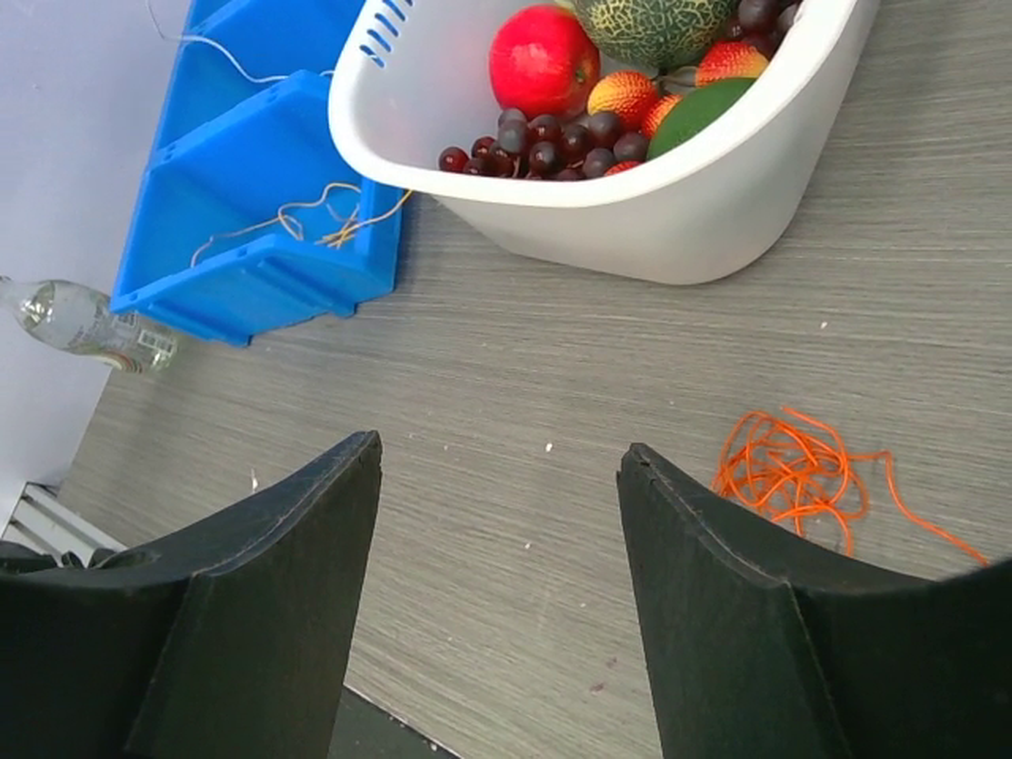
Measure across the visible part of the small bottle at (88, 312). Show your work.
Physical size ≈ 6.3 cm
Edges: (75, 353), (96, 290)
Size in pixels = √((96 - 75)² + (353 - 290)²) = 66 px
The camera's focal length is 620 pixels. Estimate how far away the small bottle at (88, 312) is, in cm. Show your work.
Distance = focal length × physical size / size in pixels = 620 × 6.3 / 66 = 59.2 cm
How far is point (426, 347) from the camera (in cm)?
47.0
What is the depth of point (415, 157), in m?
0.40
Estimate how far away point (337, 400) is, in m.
0.50
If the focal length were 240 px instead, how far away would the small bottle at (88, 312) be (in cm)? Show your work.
Distance = focal length × physical size / size in pixels = 240 × 6.3 / 66 = 22.9 cm
